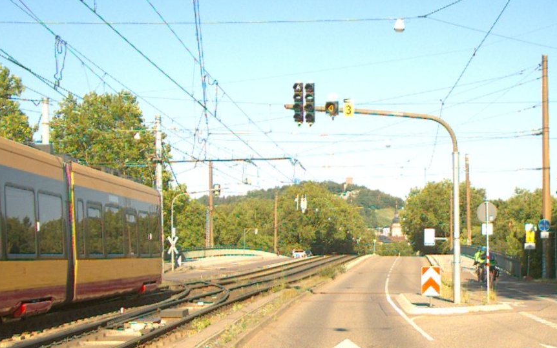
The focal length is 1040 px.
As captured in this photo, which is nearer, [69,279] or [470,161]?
[69,279]

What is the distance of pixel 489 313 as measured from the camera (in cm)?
2728

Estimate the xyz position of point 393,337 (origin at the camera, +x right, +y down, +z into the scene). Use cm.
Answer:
(214, 290, 1926)

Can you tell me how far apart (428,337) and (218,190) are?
5827 centimetres

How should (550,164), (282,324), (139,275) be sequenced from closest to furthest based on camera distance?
1. (282,324)
2. (139,275)
3. (550,164)

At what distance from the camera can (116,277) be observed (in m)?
27.5

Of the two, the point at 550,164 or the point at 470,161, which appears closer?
the point at 470,161

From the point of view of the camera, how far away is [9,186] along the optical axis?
1894cm

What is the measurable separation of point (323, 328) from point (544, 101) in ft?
123

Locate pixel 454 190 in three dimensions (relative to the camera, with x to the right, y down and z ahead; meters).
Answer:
(5.14, 0.45, 30.24)

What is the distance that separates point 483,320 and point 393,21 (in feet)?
33.5

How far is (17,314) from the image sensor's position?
2023 centimetres

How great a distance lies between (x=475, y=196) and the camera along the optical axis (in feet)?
92.6

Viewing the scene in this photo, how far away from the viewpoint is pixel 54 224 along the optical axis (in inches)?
902

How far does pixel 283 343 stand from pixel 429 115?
1418 centimetres

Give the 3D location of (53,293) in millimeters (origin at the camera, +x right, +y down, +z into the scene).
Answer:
(-4599, 2345, 21634)

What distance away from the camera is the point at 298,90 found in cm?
3028

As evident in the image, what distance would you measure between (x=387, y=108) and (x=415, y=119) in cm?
99

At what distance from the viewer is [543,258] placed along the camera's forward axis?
55370 millimetres

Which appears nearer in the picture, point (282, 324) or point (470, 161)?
point (282, 324)

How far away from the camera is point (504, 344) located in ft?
58.5

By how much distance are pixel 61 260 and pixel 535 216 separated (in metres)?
38.9

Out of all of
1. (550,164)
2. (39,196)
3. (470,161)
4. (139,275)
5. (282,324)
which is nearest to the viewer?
(39,196)
